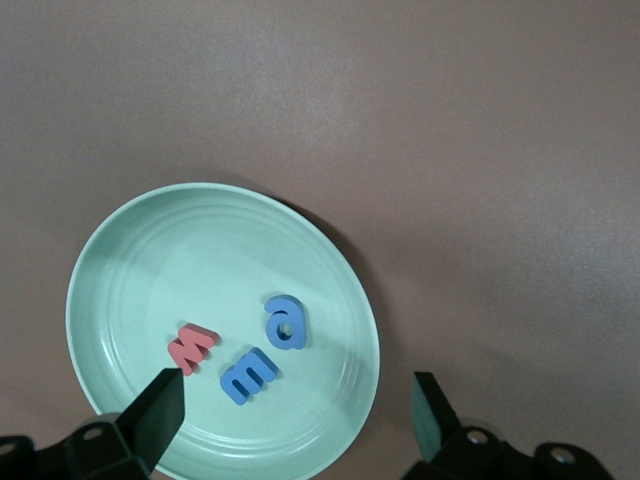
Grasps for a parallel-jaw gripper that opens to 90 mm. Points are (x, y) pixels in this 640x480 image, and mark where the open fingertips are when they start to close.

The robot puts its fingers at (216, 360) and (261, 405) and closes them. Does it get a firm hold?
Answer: Yes

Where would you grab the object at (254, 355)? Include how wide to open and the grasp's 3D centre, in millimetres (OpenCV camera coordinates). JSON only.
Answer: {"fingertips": [[222, 354], [268, 399]], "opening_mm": 43, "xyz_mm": [-51, 88, 256]}

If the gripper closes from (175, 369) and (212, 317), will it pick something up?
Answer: Yes

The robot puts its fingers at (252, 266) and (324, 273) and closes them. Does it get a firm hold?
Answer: No

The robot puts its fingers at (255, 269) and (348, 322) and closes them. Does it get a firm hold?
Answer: No

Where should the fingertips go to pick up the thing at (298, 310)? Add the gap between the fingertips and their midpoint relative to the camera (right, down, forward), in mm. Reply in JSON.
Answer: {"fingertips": [[273, 263], [299, 374]], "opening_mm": 74, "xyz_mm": [-23, 48, 244]}

